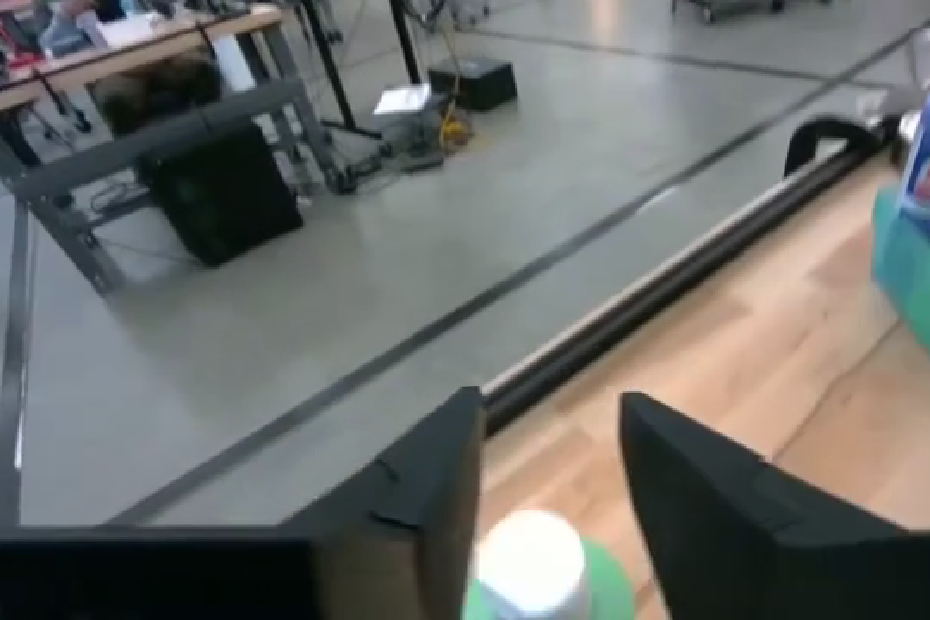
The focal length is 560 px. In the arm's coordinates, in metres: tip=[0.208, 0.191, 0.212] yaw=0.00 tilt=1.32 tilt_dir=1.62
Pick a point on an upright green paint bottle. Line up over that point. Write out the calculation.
Upright green paint bottle: at (533, 570)
Going straight down, the gripper lands at: (573, 549)
Offset right in the image ≈ -0.010 m
Offset up in the image ≈ -0.005 m
Image right, in the arm's axes = (cos(yaw), sin(yaw)) = (cos(0.00), sin(0.00)) = (1.000, 0.000)
Image up, in the arm's axes = (-sin(yaw), cos(yaw)) = (0.000, 1.000)
Move = offset right × image right + offset up × image up = -0.010 × (1.000, 0.000) + (-0.005) × (0.000, 1.000) = (-0.010, -0.005) m
New position = tip + move = (0.208, 0.191) + (-0.010, -0.005) = (0.198, 0.186) m
Length of the move = √((-0.010)² + (-0.005)²) = 0.011 m
Lined up before the move (within 0.02 m)? 0.011 < 0.02, so yes
